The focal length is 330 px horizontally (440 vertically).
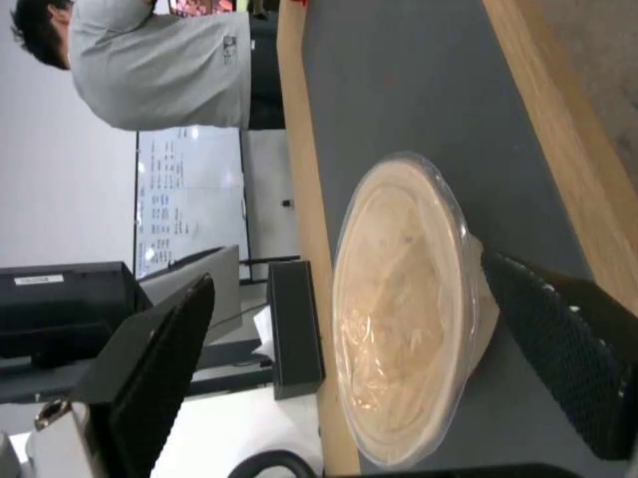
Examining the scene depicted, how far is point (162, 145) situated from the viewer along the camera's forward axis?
2.977 meters

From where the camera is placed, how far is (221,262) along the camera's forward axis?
1814 mm

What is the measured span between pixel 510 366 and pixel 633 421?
0.490 feet

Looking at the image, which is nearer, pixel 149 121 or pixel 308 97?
pixel 308 97

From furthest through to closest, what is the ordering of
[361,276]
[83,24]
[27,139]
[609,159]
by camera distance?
[27,139], [83,24], [361,276], [609,159]

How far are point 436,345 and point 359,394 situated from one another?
107 millimetres

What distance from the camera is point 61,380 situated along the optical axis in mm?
750

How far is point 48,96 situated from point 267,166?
6.688ft

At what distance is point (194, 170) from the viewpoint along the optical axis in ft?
9.830

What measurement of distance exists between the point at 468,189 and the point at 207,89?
46.59 inches

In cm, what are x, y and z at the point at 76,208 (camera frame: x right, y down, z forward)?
(-205.4, -21.6, 270.9)

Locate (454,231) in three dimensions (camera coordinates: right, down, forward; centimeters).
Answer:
(6.2, -0.4, 14.5)

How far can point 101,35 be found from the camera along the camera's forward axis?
107.2cm

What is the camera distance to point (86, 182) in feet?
9.104

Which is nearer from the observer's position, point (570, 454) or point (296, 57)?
point (570, 454)

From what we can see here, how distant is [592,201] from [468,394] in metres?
0.138

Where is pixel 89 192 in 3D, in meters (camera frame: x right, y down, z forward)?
(-1.981, -0.319, 2.759)

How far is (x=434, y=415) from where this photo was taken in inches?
6.08

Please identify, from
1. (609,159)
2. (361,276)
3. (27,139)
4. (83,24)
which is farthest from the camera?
(27,139)

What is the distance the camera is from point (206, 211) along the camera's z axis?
2914mm

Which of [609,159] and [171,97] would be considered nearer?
[609,159]

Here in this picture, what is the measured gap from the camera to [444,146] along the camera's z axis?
250mm

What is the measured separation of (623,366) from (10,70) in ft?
13.511
